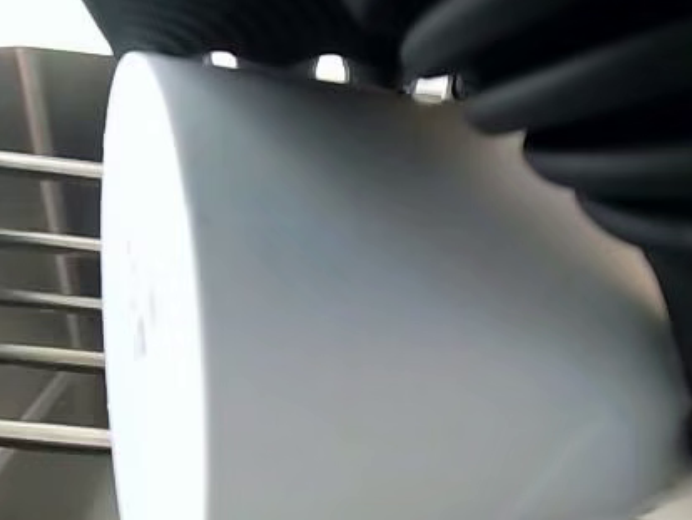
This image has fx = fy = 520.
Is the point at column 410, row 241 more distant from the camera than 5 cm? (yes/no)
Yes
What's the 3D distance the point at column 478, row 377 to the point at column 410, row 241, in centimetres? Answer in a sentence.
The point at column 410, row 241 lies at a distance from the point at column 478, row 377 of about 2.0 cm.
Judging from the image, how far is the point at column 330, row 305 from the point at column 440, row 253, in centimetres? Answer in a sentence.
distance from the point at column 330, row 305 to the point at column 440, row 253 is roughly 1.7 cm
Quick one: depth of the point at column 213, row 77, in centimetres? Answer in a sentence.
The point at column 213, row 77 has a depth from the camera of 7.4 cm.
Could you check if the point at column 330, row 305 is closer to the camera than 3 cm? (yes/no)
No
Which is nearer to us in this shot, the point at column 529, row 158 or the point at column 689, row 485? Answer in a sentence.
Comparing how far the point at column 529, row 158 and the point at column 689, row 485 are from the camera, the nearer is the point at column 529, row 158.
